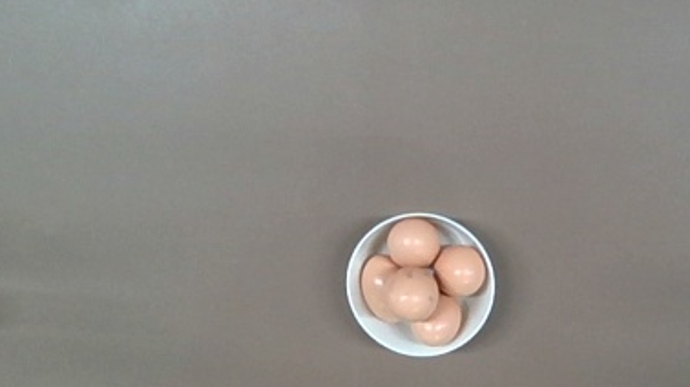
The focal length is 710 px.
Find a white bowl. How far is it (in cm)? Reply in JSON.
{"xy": [397, 334], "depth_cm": 58.8}
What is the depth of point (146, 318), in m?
0.640
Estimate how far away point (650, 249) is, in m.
0.592
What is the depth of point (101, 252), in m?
0.628
